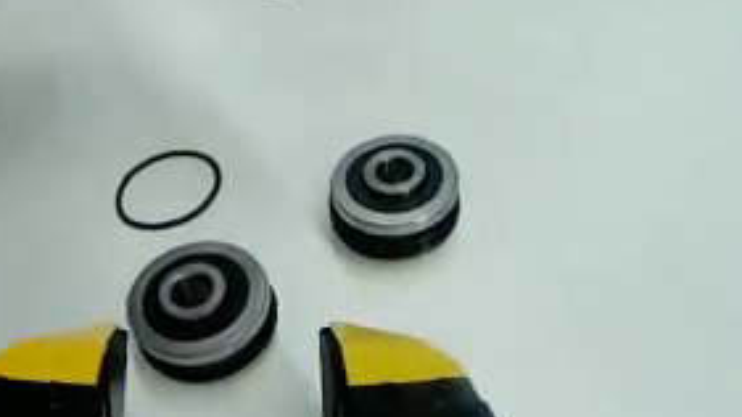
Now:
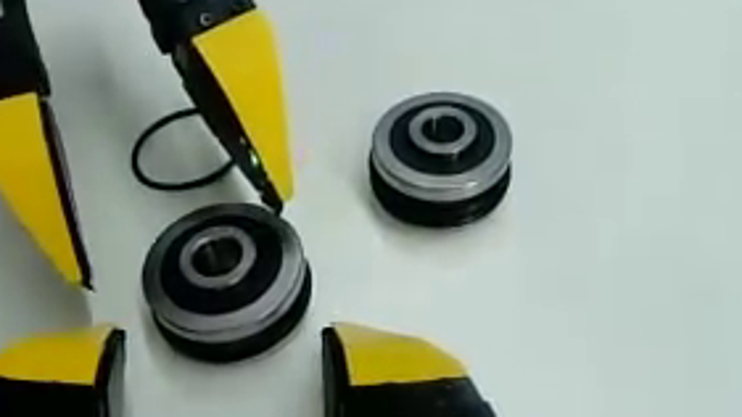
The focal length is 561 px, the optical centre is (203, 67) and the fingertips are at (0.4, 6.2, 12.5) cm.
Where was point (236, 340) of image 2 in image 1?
[213, 363]
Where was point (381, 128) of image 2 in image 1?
[338, 171]
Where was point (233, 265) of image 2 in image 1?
[206, 297]
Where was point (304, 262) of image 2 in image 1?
[270, 293]
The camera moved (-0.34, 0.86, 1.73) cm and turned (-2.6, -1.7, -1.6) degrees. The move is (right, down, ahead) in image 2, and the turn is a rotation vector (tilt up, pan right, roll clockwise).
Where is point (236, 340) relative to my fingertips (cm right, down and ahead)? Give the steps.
Same point in image 1: (213, 363)
Lens distortion: too large to triangulate
Depth by eye ≈ 12.1 cm
Right of the camera ≈ 0.8 cm
Down from the camera ≈ 6.5 cm
From the fingertips = (right, down, depth) − fingertips = (0.8, 6.5, 12.1) − (0.4, 6.2, 12.5) = (0.4, 0.3, -0.4) cm
Between the fingers? yes
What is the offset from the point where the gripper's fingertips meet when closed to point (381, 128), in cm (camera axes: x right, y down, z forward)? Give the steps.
Same point in image 1: (338, 171)
Lens distortion: small
With the camera's turn undone = (338, 171) rotated by (2.6, 1.7, 1.6) degrees = (352, 149)
Disparity in x = 352 − 381 = -29 px
Pixels from centre = 352 − 203 = 149 px
Depth = (focal length × move right − pixels from centre × move ahead) / disparity = (561 × (-0.34) − 149 × 1.73) / (-29) = (-190.74 − 257.77) / (-29) = -448.51 / (-29) = 15.5 cm
Right of the camera ≈ 5.1 cm
Down from the camera ≈ 1.7 cm
From the fingertips = (right, down, depth) − fingertips = (5.1, 1.7, 15.5) − (0.4, 6.2, 12.5) = (4.7, -4.5, 3.0) cm
Between the fingers? no
